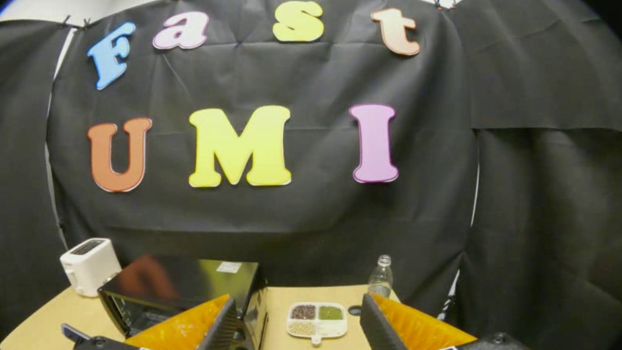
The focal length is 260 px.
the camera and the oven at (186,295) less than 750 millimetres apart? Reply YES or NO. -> YES
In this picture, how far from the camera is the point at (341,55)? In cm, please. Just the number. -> 81.3
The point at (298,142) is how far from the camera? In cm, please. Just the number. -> 80.9
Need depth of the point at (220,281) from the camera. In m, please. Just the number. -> 0.452
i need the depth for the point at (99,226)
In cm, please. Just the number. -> 69.9
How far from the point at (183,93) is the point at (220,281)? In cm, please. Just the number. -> 70.7
